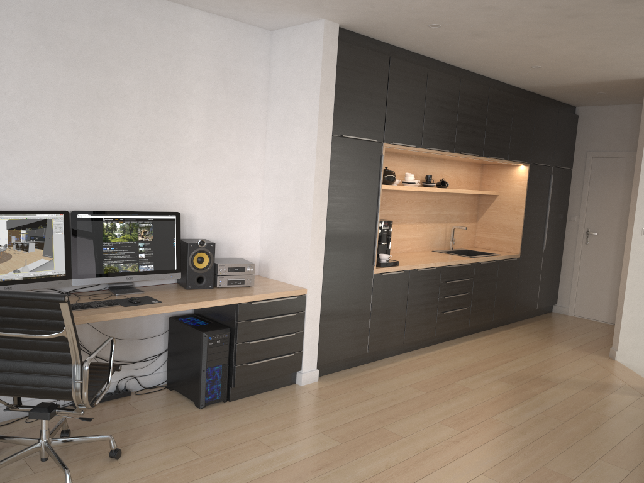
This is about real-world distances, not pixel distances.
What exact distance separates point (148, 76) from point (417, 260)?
2.96 m

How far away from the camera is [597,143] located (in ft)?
23.0

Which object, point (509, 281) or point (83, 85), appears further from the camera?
point (509, 281)

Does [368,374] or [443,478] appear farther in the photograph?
[368,374]

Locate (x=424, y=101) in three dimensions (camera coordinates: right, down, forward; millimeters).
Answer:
(901, -1226, 4886)

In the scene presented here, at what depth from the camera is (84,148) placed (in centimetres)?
351

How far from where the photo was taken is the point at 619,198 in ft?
22.5

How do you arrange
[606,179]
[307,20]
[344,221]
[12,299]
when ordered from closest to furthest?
[12,299] < [307,20] < [344,221] < [606,179]

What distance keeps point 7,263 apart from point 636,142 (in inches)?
264

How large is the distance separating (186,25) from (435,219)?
11.4 ft

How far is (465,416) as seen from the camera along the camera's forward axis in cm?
388

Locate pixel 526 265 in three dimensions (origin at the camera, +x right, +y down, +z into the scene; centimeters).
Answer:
(244, 28, 666)

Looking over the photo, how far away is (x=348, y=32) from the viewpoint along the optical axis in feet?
13.8

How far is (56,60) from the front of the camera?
10.9 ft

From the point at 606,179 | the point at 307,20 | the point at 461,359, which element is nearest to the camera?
the point at 307,20

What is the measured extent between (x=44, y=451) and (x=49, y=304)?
85 centimetres

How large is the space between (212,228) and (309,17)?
5.54 feet

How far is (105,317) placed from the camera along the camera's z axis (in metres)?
3.12

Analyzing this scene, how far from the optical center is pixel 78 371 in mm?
2629

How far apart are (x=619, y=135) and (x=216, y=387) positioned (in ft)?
18.9

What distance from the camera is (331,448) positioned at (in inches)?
130

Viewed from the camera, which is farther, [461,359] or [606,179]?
[606,179]

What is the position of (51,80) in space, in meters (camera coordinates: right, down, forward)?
(-1.61, -0.96, 3.32)
